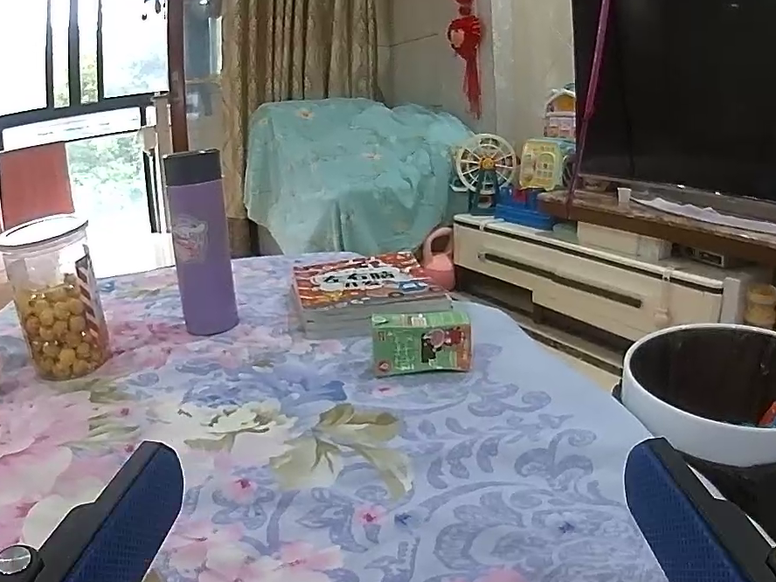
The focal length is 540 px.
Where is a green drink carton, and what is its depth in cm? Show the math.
Position in the image: (423, 343)
Endpoints: (372, 343), (471, 337)
Apparent size = sqrt((471 - 372)^2 + (343 - 337)^2) = 99 px
Real size: about 8.3 cm
Depth = focal length * real size / apparent size = 540 * 8.3 / 99 = 45.3 cm
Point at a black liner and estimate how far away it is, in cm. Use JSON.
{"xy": [737, 391], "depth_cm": 42.9}
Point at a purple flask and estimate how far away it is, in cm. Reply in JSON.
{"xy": [202, 243], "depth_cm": 51.6}
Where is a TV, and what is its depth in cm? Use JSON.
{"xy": [755, 94], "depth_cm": 116.1}
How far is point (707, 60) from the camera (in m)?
1.250
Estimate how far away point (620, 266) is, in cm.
143.4
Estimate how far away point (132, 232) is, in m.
3.264
